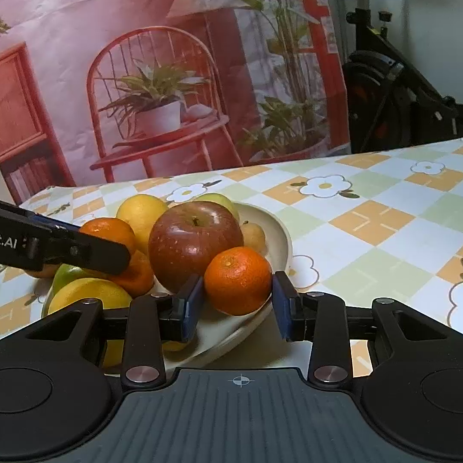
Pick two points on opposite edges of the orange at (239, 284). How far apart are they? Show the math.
Actual size ≈ 3.0 cm
Edges: (227, 250), (249, 312)
Apparent size = sqrt((249 - 227)^2 + (312 - 250)^2) = 66 px
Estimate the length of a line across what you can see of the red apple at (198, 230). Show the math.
Actual size ≈ 6.2 cm
Edges: (151, 267), (227, 209)
Apparent size = sqrt((227 - 151)^2 + (267 - 209)^2) = 96 px
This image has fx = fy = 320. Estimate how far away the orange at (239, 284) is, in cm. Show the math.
Depth = focal length * actual size / apparent size = 320 * 3.0 / 66 = 14.5 cm
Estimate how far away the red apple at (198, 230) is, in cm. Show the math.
Depth = focal length * actual size / apparent size = 320 * 6.2 / 96 = 20.7 cm
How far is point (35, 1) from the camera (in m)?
0.638
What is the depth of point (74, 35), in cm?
73.1
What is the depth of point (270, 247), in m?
0.238
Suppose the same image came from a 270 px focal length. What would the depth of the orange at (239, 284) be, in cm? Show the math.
Depth = focal length * actual size / apparent size = 270 * 3.0 / 66 = 12.3 cm
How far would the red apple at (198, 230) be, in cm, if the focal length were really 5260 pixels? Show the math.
Depth = focal length * actual size / apparent size = 5260 * 6.2 / 96 = 339.7 cm
